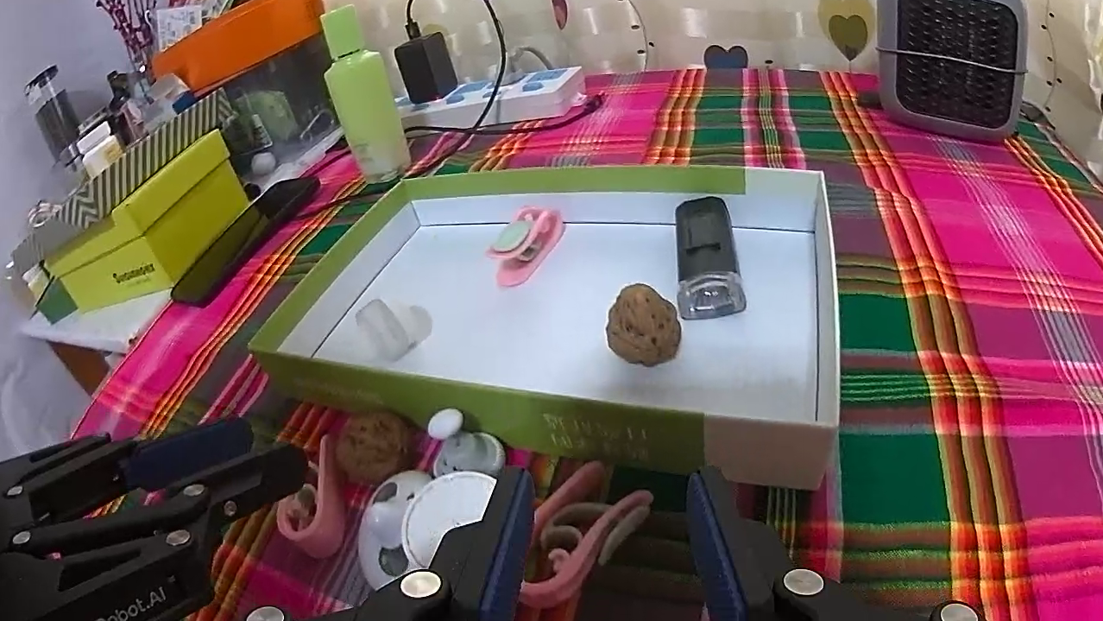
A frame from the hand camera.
If this photo were flipped top-to-bottom, would the grey heater appear to the left or right of the walnut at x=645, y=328?
[A] left [B] right
[B] right
From this camera angle, which side of the walnut should you search to find the grey heater: right or left?
[A] right [B] left
[A] right
